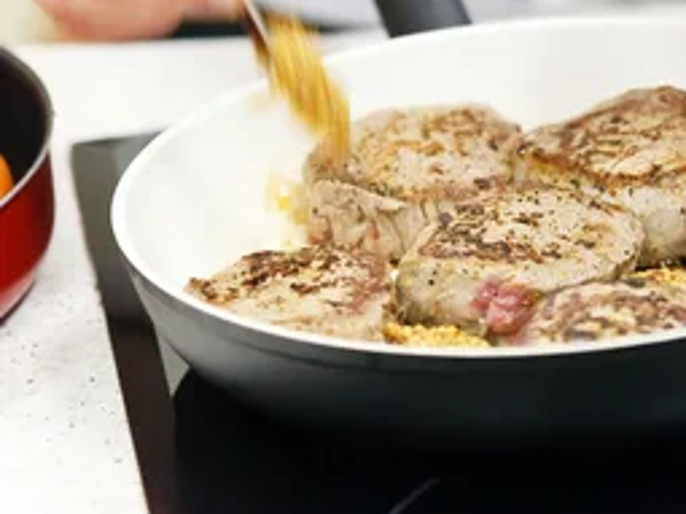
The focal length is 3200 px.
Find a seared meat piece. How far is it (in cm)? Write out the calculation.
Location: (512, 257)
Edges: (396, 294), (636, 219)
Apparent size = √((636 - 396)² + (294 - 219)²) = 251 px
Physical size ≈ 7.5 cm
Distance from the camera = focal length × physical size / apparent size = 3200 × 7.5 / 251 = 95.6 cm
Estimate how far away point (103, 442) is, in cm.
97.0
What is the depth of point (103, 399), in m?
1.00
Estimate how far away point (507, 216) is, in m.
0.98
